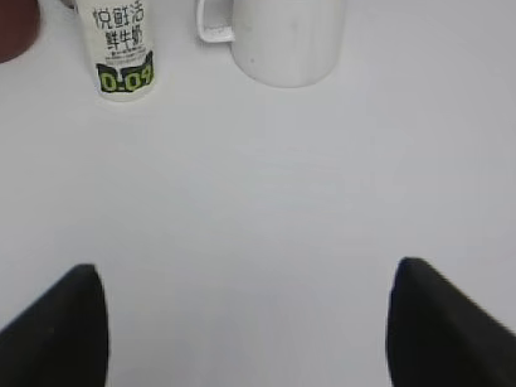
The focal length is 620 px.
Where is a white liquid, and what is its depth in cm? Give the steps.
Location: (111, 3)
Edges: (84, 41), (150, 29)
Size in the image = sqrt((150 - 84)^2 + (41 - 29)^2) = 67 px
Actual size: about 4.4 cm
Depth = focal length * actual size / size in the image = 620 * 4.4 / 67 = 40.7 cm
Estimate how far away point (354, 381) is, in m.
0.342
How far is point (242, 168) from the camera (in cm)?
42.7
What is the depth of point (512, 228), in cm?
40.5
